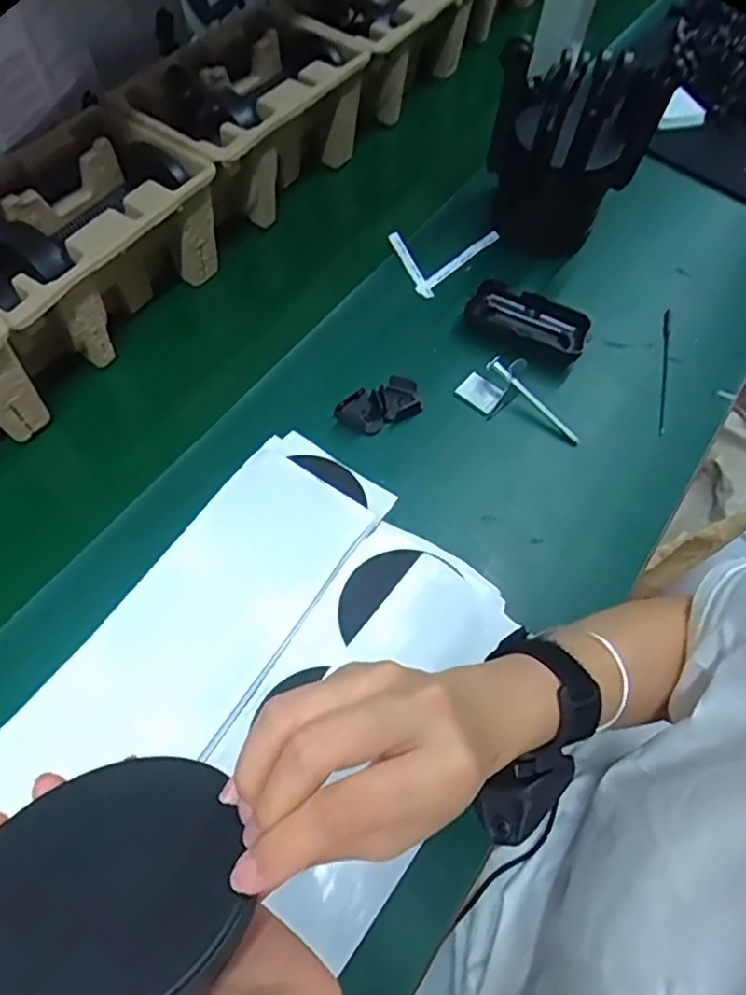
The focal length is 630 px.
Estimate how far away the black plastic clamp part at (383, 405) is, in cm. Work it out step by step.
Edges: (338, 423), (417, 387)
Real size ~ 7.3 cm
Apparent size = sqrt((417 - 338)**2 + (423 - 387)**2) = 87 px
Distance from the camera = focal length * real size / apparent size = 630 * 7.3 / 87 = 52.9 cm
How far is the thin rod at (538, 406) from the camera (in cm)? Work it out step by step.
Edges: (489, 361), (579, 442)
Real size ~ 10.2 cm
Apparent size = sqrt((579 - 489)**2 + (442 - 361)**2) = 121 px
Distance from the camera = focal length * real size / apparent size = 630 * 10.2 / 121 = 53.1 cm
